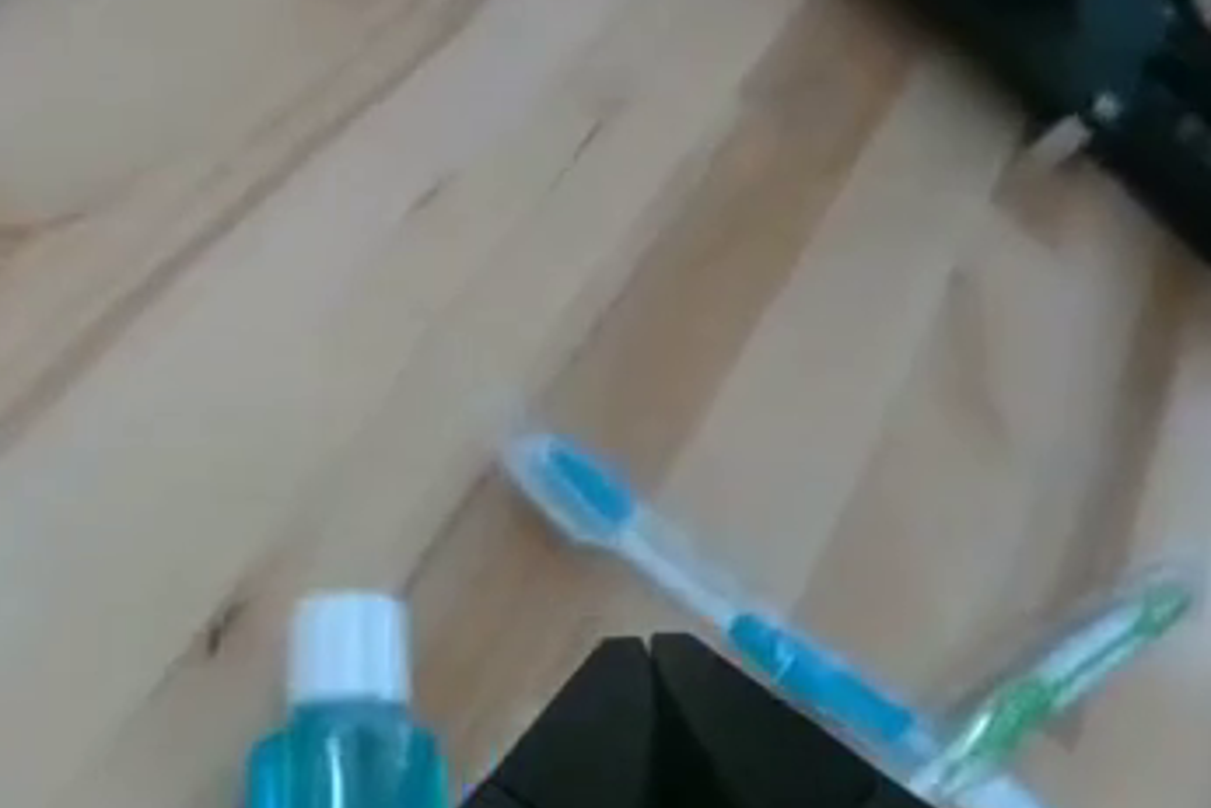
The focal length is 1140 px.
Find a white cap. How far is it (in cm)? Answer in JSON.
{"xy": [348, 631], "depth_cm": 20.5}
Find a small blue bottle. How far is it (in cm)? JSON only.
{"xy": [348, 774], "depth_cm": 19.4}
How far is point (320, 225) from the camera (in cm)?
25.9
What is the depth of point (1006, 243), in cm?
36.4
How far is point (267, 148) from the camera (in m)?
0.261
